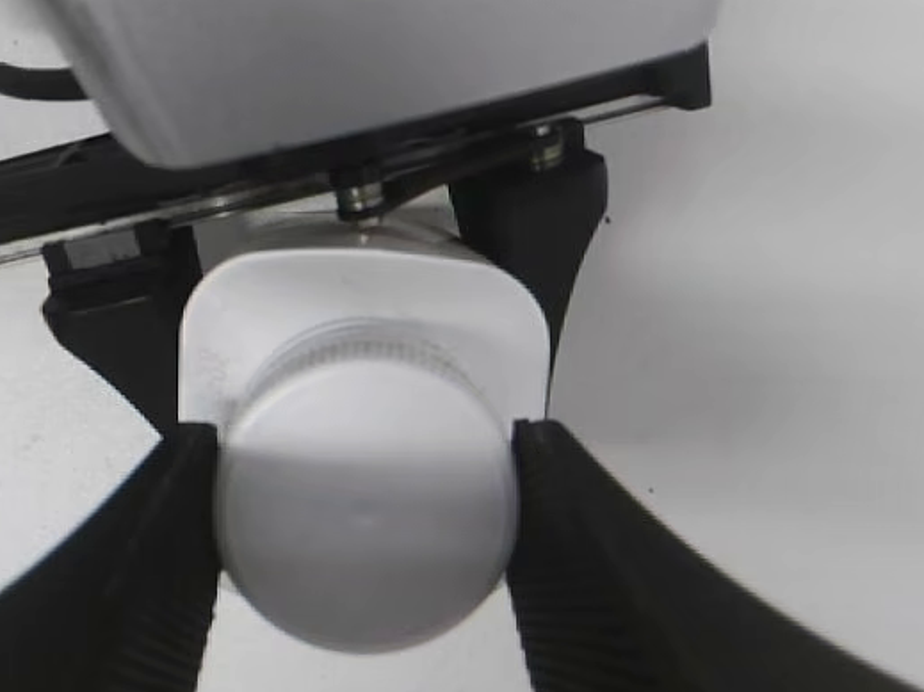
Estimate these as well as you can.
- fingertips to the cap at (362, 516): 0.7 in
